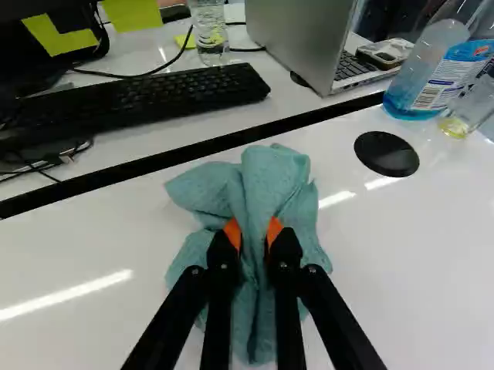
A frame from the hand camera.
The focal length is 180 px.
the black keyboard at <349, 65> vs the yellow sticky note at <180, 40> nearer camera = black keyboard
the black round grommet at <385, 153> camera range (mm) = 270
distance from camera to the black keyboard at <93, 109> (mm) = 267
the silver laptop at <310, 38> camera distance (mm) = 294
